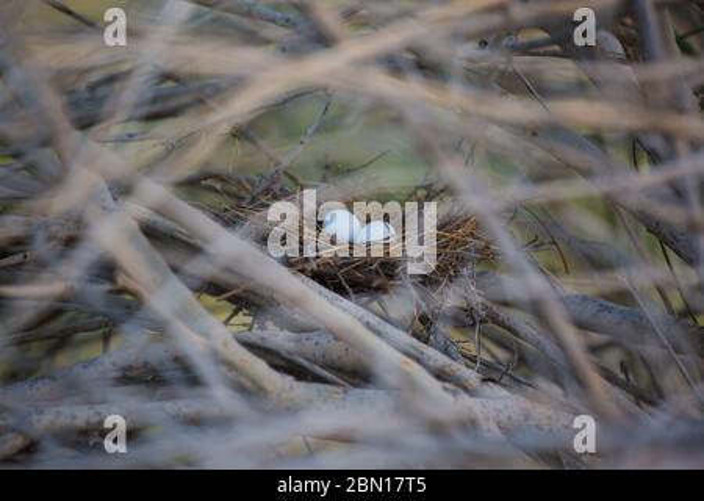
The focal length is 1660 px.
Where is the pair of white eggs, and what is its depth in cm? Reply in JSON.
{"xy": [355, 229], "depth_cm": 118.3}
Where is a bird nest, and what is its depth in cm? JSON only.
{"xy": [363, 268], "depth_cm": 115.7}
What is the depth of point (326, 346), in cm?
100.1
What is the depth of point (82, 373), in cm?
94.7
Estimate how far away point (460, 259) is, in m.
1.17
